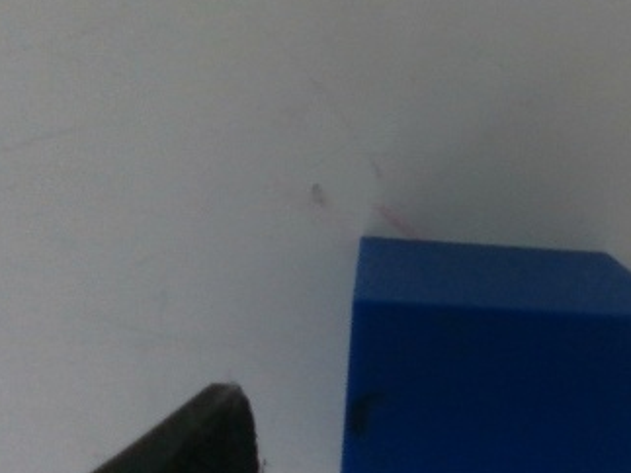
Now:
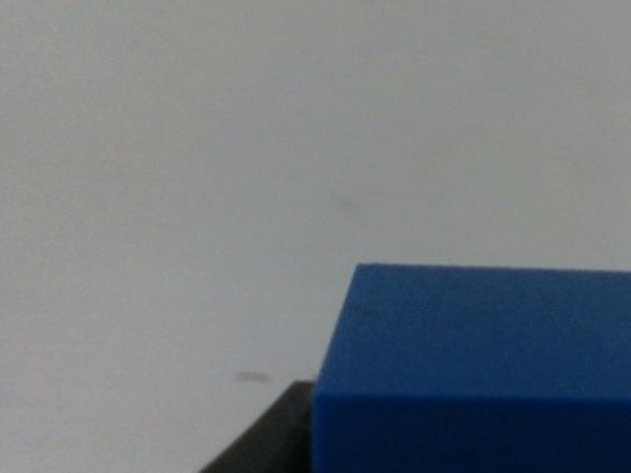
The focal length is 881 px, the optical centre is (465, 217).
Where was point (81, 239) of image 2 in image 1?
out of view
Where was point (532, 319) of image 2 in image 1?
moved
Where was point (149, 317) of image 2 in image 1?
out of view
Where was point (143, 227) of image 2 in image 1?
out of view
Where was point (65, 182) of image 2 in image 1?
out of view
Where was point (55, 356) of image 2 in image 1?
out of view
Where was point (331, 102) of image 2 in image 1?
out of view
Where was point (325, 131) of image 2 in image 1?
out of view
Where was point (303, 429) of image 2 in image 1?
on the gripper
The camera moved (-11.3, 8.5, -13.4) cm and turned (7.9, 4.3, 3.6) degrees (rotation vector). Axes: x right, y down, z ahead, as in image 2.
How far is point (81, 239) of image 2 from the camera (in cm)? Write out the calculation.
Match in image 1: out of view, so can't triangulate
Depth: about 26.7 cm
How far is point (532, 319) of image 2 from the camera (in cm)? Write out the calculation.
Match in image 1: it moved, so can't triangulate
Depth: about 13.6 cm
